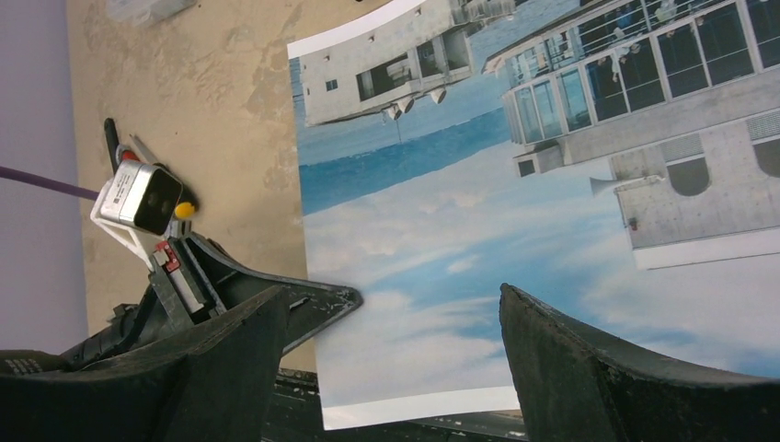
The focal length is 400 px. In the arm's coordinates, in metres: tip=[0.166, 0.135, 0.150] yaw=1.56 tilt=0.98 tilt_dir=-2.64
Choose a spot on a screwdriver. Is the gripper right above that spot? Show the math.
Screwdriver: pixel (190, 207)
Where the gripper would land: (516, 267)
Error right in the image ≈ -0.369 m
Error up in the image ≈ 0.048 m
Image right, in the arm's axes = (cos(yaw), sin(yaw)) = (cos(1.56), sin(1.56)) = (0.011, 1.000)
Image up, in the arm's axes = (-sin(yaw), cos(yaw)) = (-1.000, 0.011)
Move = error right · image right + error up · image up = -0.369 · (0.011, 1.000) + 0.048 · (-1.000, 0.011) = (-0.052, -0.368) m
Target = tip + move = (0.166, 0.135) + (-0.052, -0.368) = (0.114, -0.233) m
Length of the move = √((-0.052)² + (-0.368)²) = 0.372 m
Lined up (within 0.02 m)? 0.372 ≥ 0.02, so no
